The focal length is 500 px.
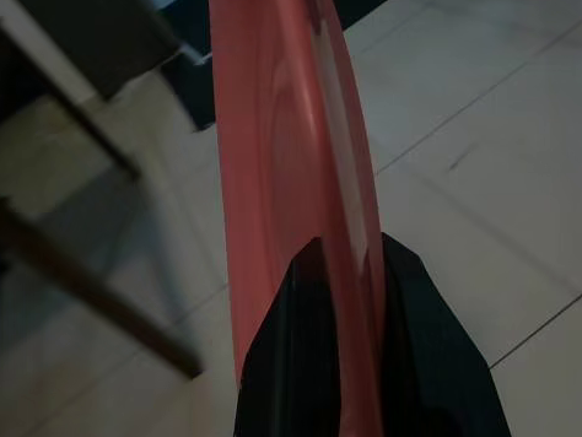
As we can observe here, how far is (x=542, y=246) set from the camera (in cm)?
91.7

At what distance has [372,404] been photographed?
0.07m

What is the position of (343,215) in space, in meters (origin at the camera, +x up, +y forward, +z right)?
(0.000, 0.069, 0.007)

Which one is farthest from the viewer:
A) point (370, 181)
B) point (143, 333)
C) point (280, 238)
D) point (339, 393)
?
point (143, 333)

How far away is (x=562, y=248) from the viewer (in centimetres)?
90.0

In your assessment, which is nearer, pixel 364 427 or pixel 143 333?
pixel 364 427

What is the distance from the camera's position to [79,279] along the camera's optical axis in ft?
2.95

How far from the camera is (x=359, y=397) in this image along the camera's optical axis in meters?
0.07

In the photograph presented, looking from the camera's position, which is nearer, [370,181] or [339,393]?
[339,393]

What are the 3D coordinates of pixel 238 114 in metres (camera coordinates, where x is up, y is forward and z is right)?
(0.041, 0.195, -0.020)

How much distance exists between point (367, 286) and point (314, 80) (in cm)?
3.1

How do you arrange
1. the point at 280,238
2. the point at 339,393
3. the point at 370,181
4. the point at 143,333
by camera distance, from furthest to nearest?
the point at 143,333 → the point at 280,238 → the point at 370,181 → the point at 339,393

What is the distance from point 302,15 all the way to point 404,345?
50 millimetres

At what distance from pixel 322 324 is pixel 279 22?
0.05 m

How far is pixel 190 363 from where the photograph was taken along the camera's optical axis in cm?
109.2

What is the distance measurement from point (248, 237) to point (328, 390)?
134 mm

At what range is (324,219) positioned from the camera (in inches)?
2.74

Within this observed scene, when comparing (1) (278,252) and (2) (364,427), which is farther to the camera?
(1) (278,252)

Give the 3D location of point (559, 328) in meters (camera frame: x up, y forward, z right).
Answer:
(-0.178, 0.830, 0.437)

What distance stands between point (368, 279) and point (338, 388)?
0.054 ft

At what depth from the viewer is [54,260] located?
2.858 feet

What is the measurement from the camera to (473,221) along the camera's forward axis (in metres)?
1.02
